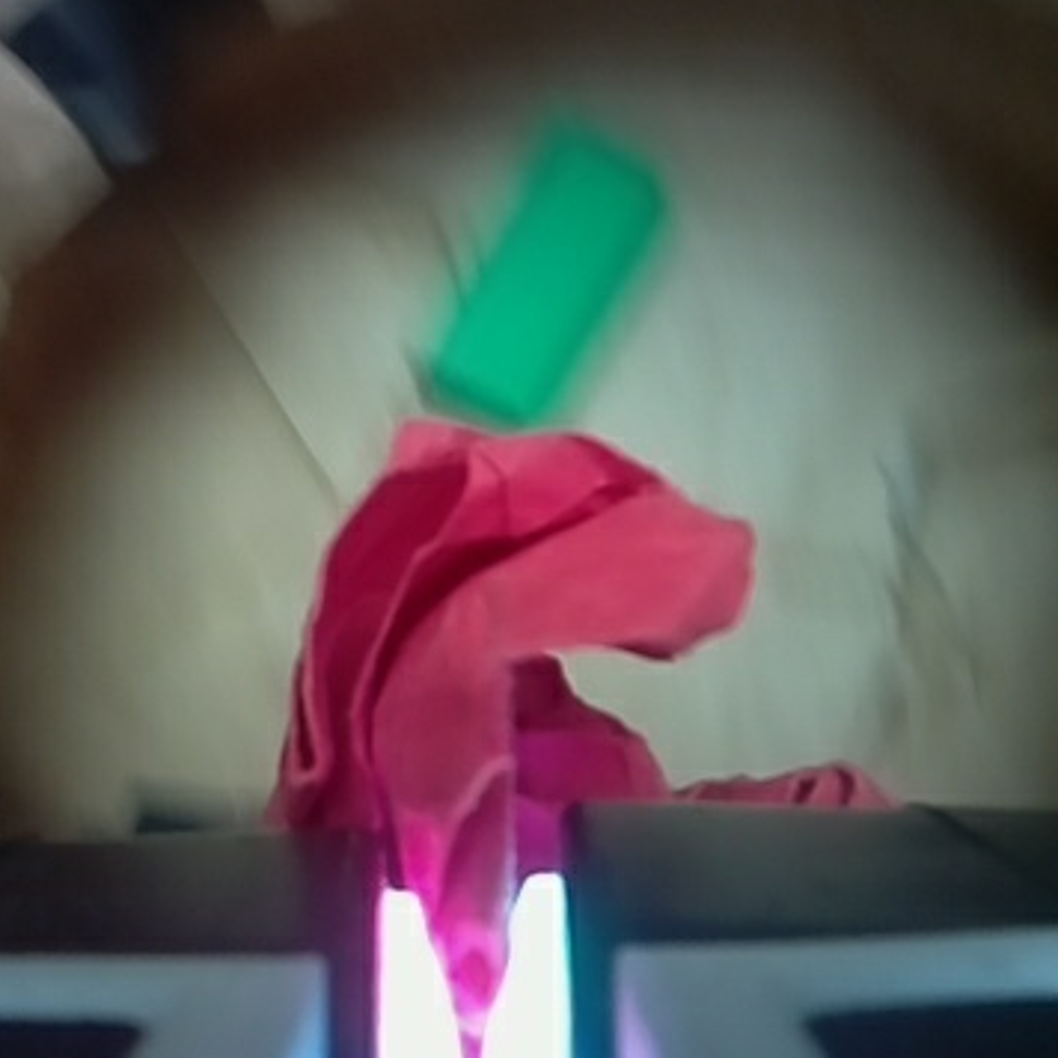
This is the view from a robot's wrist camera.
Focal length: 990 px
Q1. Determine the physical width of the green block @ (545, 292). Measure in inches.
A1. It's about 1.1 inches across.

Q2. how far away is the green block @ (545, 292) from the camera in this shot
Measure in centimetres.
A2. 20.6 centimetres from the camera.

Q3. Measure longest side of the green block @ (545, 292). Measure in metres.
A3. I make the green block @ (545, 292) about 0.066 metres.

